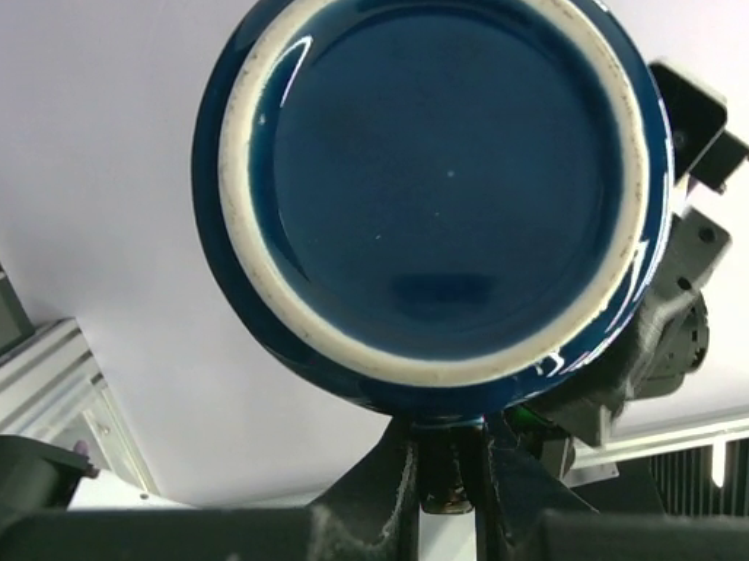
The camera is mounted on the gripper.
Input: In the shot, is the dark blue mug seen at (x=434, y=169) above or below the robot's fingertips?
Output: Above.
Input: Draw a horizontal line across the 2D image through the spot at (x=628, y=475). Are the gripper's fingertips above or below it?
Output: Above.
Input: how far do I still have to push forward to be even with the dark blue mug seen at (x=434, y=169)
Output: Roughly 0.6 in.
